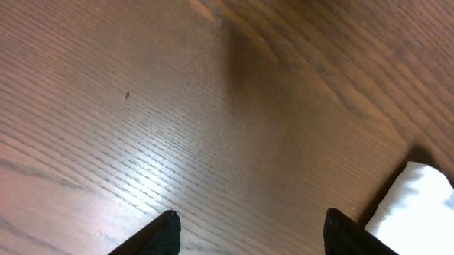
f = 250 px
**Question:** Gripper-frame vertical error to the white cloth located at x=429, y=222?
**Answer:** It's 137mm down.

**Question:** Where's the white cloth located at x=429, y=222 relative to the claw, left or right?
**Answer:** Hmm, right.

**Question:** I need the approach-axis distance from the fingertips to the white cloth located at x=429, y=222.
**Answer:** That'd be 132mm.

